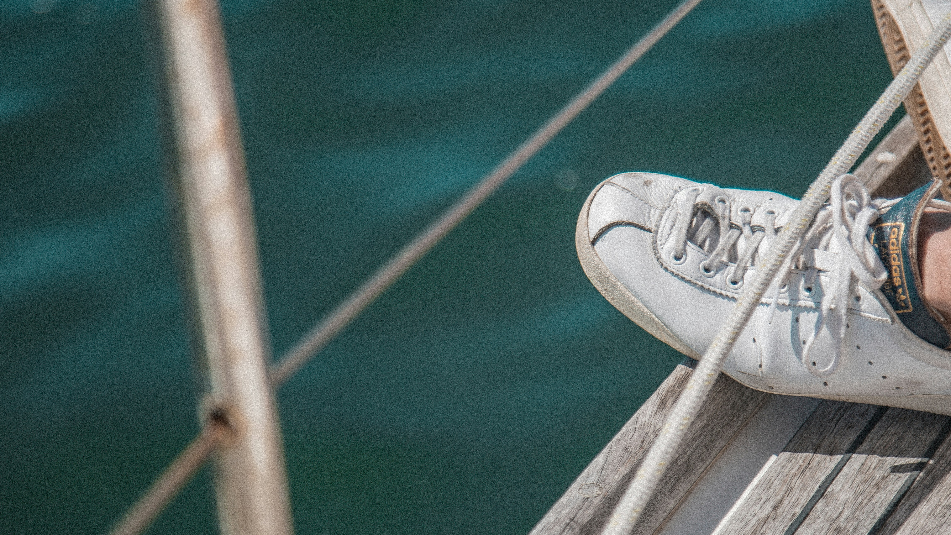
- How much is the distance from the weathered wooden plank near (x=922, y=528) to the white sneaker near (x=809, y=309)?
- 11.4 cm
